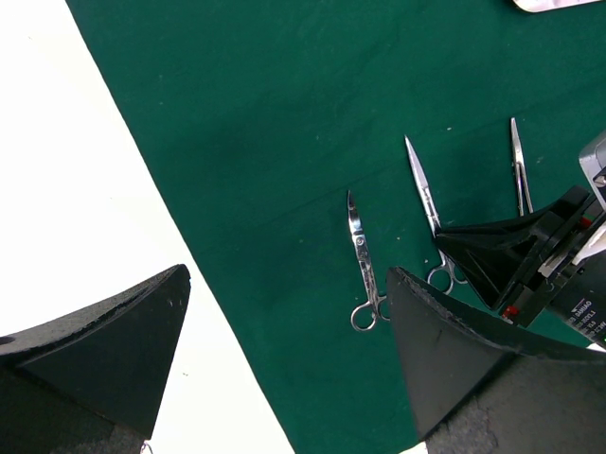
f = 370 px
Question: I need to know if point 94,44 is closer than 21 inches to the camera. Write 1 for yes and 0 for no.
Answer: 1

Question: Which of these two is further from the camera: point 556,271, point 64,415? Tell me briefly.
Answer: point 556,271

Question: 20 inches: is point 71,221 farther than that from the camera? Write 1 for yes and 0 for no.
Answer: 0

